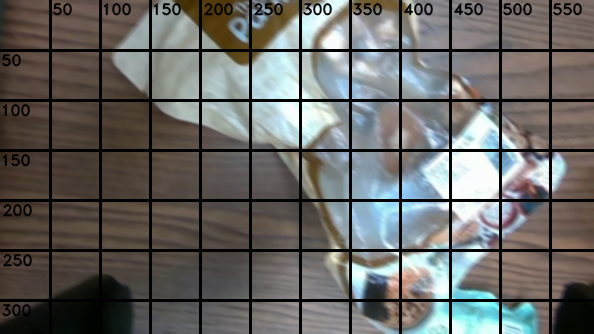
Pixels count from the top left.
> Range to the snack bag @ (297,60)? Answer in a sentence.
It's roughly 205 mm from the lens.
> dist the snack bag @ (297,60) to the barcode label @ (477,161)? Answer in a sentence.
They're about 108 mm apart.
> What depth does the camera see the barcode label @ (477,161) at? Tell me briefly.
Depth: 227 mm.
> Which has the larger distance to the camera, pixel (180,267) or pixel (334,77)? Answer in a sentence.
It's pixel (180,267).
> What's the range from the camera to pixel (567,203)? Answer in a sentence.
That's 275 mm.
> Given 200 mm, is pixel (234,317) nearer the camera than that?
No
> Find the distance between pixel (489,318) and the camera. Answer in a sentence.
It's about 260 mm away.
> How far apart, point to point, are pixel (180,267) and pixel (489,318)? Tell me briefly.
approx 182 mm
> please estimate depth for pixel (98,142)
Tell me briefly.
Roughly 249 mm.
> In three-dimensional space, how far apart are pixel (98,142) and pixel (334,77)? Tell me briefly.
Roughly 131 mm.
